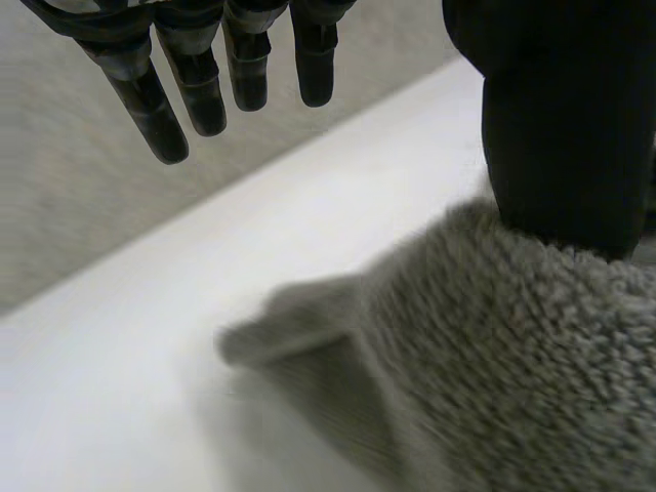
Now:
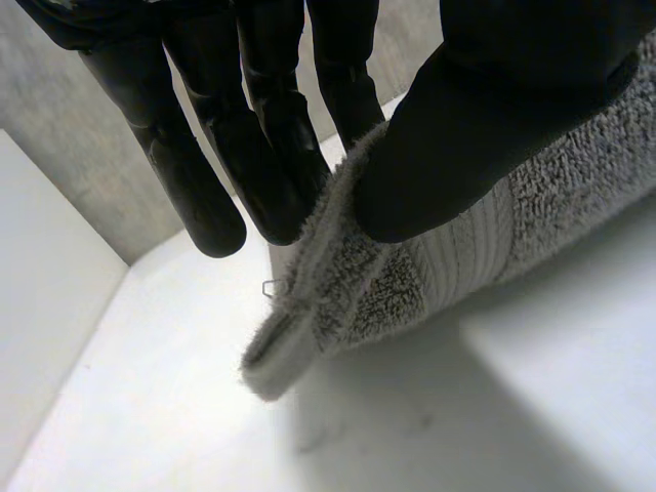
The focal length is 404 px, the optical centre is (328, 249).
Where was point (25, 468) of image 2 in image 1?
out of view
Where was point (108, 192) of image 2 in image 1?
out of view
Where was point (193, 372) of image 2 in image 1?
out of view
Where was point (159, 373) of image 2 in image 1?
out of view
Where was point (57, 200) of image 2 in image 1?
out of view
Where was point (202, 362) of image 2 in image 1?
out of view
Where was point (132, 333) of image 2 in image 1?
out of view
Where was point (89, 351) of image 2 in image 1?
out of view
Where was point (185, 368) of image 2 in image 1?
out of view
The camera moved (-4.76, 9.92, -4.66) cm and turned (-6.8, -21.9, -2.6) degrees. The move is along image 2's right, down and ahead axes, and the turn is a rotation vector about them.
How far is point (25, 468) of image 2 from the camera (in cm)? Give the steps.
Match in image 1: out of view, so can't triangulate
Depth by eye ≈ 31.9 cm
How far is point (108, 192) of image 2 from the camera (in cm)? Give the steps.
Match in image 1: out of view, so can't triangulate
Depth by eye ≈ 66.1 cm
